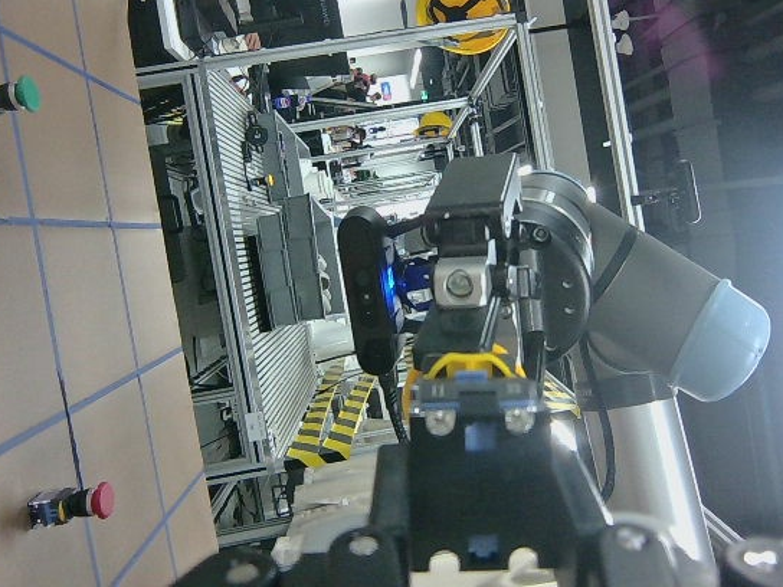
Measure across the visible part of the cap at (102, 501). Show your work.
Real span ~ 3.7 cm
Edges: (102, 482), (102, 518)
Span in the image = 518 - 482 = 36 px
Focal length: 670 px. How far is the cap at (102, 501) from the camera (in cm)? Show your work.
Distance = focal length * real span / span in the image = 670 * 3.7 / 36 = 68.9 cm
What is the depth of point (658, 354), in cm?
41.9
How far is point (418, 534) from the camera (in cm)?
13.7
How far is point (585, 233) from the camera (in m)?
0.353
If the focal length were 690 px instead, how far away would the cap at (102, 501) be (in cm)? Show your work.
Distance = focal length * real span / span in the image = 690 * 3.7 / 36 = 70.9 cm
